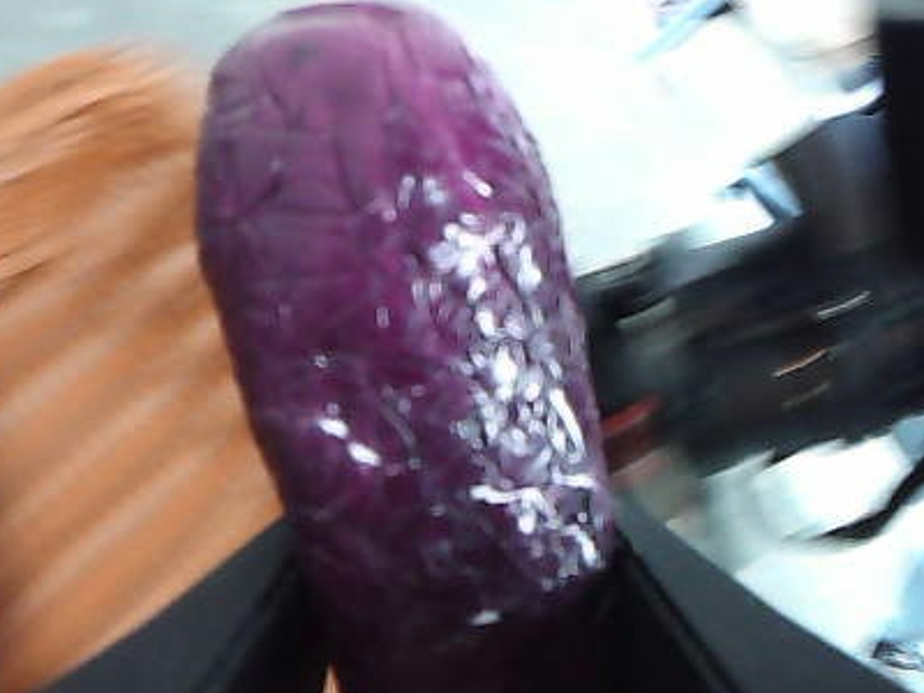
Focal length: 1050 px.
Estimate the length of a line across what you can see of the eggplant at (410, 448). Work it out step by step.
True span ≈ 3.2 cm
Edges: (275, 479), (593, 408)
Span in pixels = √((593 - 275)² + (479 - 408)²) = 326 px
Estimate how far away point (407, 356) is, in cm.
9.2
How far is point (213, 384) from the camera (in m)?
0.405
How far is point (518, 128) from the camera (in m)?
0.103
